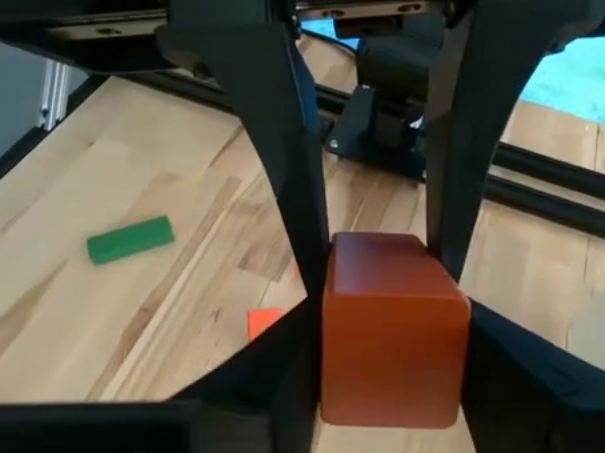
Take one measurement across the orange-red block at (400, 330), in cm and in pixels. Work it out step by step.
True size ~ 2.9 cm
Endpoints: (323, 327), (468, 333)
Size in the image = sqrt((468 - 323)**2 + (333 - 327)**2) = 145 px
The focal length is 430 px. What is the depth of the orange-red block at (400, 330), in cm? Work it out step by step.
Depth = focal length * true size / size in the image = 430 * 2.9 / 145 = 8.6 cm
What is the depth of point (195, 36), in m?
0.096
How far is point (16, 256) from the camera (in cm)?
40.1
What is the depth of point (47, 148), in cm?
47.1
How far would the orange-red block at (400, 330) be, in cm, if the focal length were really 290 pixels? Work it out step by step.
Depth = focal length * true size / size in the image = 290 * 2.9 / 145 = 5.8 cm
